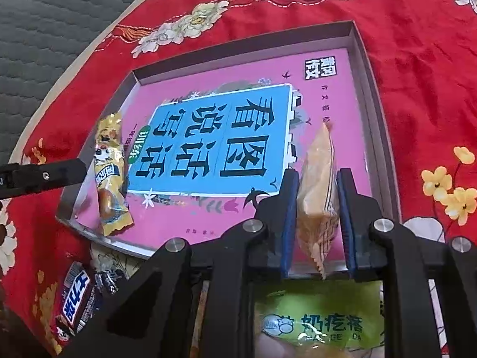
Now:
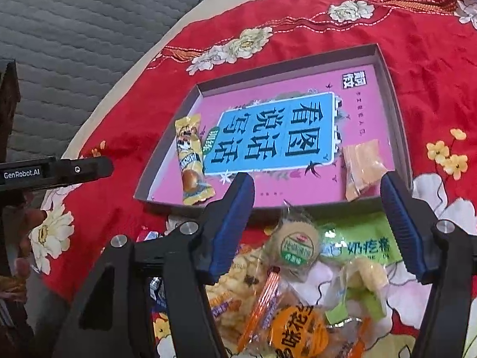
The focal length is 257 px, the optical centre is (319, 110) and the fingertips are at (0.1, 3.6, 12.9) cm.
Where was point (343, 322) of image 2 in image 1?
out of view
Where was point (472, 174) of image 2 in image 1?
out of view
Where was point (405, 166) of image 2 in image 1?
[391, 203]
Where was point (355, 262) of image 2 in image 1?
[314, 348]
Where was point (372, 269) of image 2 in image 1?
[337, 355]
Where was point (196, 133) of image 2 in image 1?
[116, 138]
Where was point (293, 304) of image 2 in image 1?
out of view
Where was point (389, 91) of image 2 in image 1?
[367, 87]
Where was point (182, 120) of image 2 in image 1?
[105, 120]
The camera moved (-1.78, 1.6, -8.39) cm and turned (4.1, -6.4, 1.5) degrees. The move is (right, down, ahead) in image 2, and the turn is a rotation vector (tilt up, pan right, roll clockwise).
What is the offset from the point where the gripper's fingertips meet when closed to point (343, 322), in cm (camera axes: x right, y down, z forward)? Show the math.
In image 1: out of view, so can't triangulate
Depth ≈ 13.0 cm
Right of the camera ≈ 1.6 cm
Down from the camera ≈ 14.6 cm
From the fingertips = (right, down, depth) − fingertips = (1.6, 14.6, 13.0) − (0.1, 3.6, 12.9) = (1.5, 11.0, 0.1) cm
Between the fingers? no
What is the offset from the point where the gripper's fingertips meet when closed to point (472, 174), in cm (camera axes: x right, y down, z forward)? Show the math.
In image 1: out of view, so can't triangulate
Depth ≈ 19.3 cm
Right of the camera ≈ 13.6 cm
Down from the camera ≈ 5.7 cm
From the fingertips = (right, down, depth) − fingertips = (13.6, 5.7, 19.3) − (0.1, 3.6, 12.9) = (13.5, 2.1, 6.4) cm
Between the fingers? no
